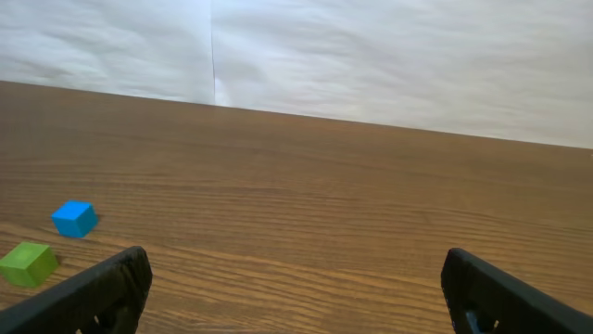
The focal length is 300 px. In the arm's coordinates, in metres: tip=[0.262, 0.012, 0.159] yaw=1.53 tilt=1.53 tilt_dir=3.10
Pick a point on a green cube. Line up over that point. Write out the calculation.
Green cube: pixel (28, 264)
Spot straight below the gripper: below the image
Offset right in the image ≈ -0.217 m
Offset up in the image ≈ 0.104 m
Image right, in the arm's axes = (cos(yaw), sin(yaw)) = (cos(1.53), sin(1.53)) = (0.041, 0.999)
Image up, in the arm's axes = (-sin(yaw), cos(yaw)) = (-0.999, 0.041)
Move = offset right × image right + offset up × image up = -0.217 × (0.041, 0.999) + 0.104 × (-0.999, 0.041) = (-0.113, -0.213) m
Target = tip + move = (0.262, 0.012) + (-0.113, -0.213) = (0.149, -0.201) m
Distance to move = √((-0.113)² + (-0.213)²) = 0.241 m
Lined up to begin with (within 0.02 m)? 0.241 ≥ 0.02, so no
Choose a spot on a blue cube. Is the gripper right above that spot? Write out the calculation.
Blue cube: pixel (75, 218)
Spot straight below the gripper: below the image
Offset right in the image ≈ -0.217 m
Offset up in the image ≈ 0.165 m
Image right, in the arm's axes = (cos(yaw), sin(yaw)) = (cos(1.53), sin(1.53)) = (0.041, 0.999)
Image up, in the arm's axes = (-sin(yaw), cos(yaw)) = (-0.999, 0.041)
Move = offset right × image right + offset up × image up = -0.217 × (0.041, 0.999) + 0.165 × (-0.999, 0.041) = (-0.174, -0.210) m
Target = tip + move = (0.262, 0.012) + (-0.174, -0.210) = (0.088, -0.198) m
Distance to move = √((-0.174)² + (-0.210)²) = 0.273 m
Lined up (within 0.02 m)? 0.273 ≥ 0.02, so no
